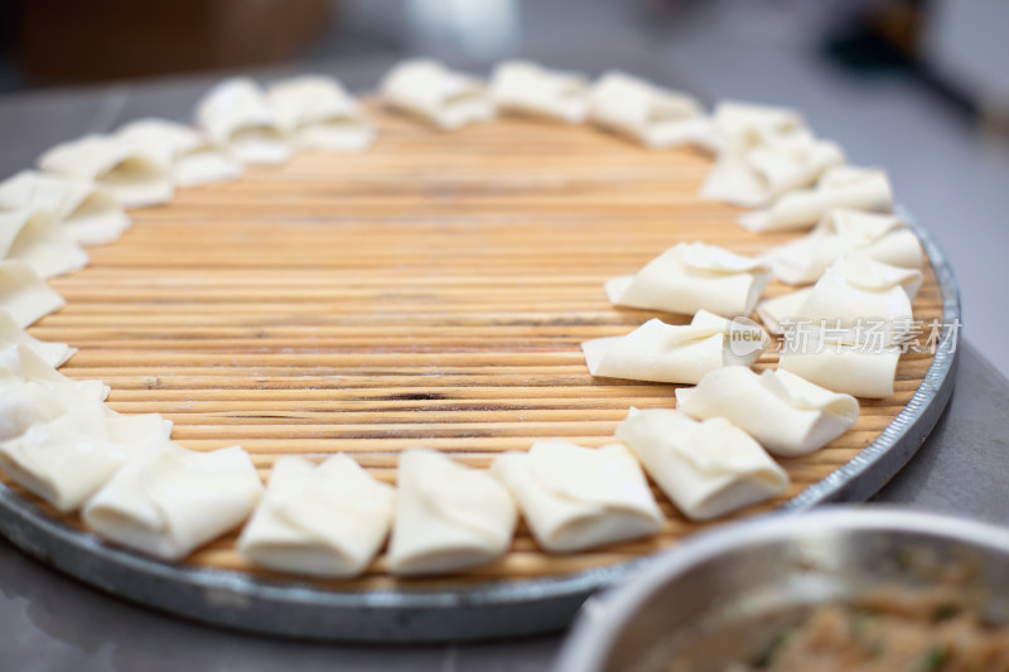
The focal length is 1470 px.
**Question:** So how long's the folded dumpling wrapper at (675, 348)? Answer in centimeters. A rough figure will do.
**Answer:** Around 7 cm

